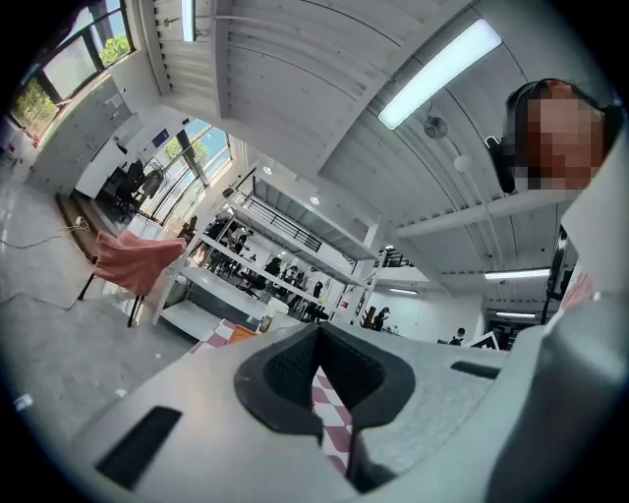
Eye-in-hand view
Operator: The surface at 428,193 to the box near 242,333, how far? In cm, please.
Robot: 251.5 centimetres
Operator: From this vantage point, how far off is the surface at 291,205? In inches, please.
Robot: 69.8 inches
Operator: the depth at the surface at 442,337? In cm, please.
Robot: 325.4 centimetres
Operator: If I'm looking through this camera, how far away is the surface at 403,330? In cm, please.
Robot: 445.4 centimetres
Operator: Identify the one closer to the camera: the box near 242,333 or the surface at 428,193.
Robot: the box near 242,333
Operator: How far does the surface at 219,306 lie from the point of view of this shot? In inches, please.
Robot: 67.1 inches
